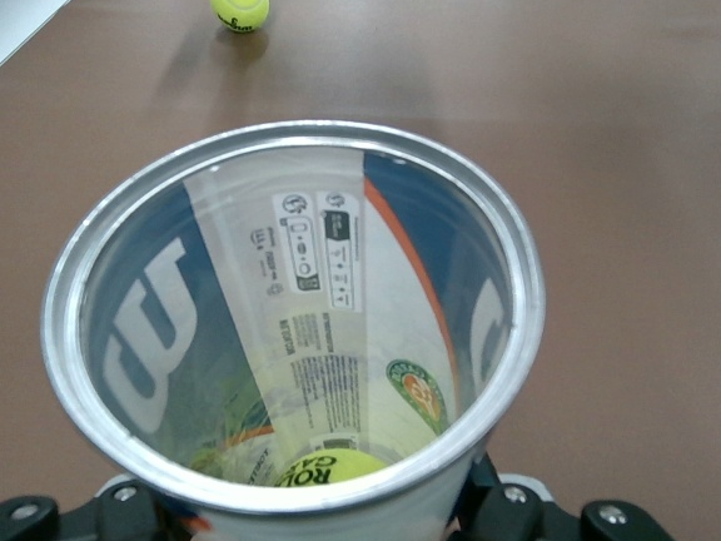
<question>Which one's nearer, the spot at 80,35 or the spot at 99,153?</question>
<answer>the spot at 99,153</answer>
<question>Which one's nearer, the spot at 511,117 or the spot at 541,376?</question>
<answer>the spot at 541,376</answer>
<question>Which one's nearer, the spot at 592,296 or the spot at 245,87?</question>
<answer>the spot at 592,296</answer>
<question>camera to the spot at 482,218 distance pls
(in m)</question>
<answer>0.119 metres</answer>
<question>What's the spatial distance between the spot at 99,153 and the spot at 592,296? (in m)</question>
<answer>0.419 metres</answer>
